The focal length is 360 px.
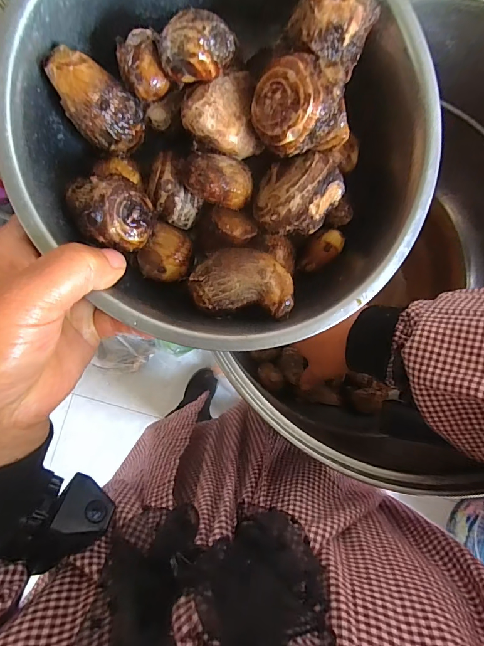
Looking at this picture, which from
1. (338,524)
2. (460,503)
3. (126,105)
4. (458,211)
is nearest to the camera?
(126,105)

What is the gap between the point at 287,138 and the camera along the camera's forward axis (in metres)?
0.170

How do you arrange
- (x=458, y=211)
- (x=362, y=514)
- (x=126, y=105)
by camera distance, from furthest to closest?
1. (x=458, y=211)
2. (x=362, y=514)
3. (x=126, y=105)

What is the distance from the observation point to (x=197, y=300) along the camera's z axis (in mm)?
193

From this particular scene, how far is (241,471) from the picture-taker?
0.269 metres

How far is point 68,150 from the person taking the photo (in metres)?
0.196

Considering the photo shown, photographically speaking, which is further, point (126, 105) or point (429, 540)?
point (429, 540)

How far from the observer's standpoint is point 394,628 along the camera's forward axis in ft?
0.537

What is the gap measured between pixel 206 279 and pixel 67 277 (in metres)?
0.068

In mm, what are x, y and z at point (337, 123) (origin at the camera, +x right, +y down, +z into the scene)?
(46, -96, 176)

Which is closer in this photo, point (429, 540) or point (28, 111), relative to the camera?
point (28, 111)

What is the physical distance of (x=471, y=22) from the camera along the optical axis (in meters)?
0.298

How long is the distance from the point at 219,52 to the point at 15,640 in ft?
0.906

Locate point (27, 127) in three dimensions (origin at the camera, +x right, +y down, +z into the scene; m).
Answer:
(-0.096, -0.088, 0.163)

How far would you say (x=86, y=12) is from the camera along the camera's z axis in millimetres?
174

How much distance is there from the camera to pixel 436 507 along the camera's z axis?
3.838ft

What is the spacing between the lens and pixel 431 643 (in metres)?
0.157

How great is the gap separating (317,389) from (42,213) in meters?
0.341

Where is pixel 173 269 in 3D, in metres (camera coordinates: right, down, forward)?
(-0.038, -0.030, 0.202)

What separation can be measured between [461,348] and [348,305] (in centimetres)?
9.7

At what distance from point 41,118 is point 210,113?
0.265 feet

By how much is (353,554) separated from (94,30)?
1.037 feet

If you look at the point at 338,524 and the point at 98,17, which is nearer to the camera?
the point at 98,17
